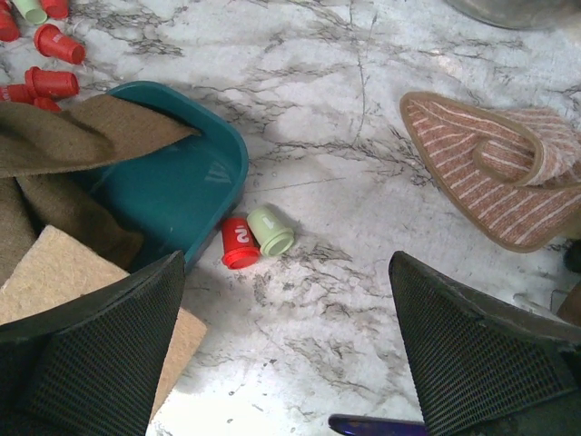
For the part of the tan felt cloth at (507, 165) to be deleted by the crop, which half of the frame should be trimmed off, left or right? Right
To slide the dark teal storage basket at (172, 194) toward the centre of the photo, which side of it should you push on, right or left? Left
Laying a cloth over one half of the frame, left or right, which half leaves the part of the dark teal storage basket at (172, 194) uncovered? Right
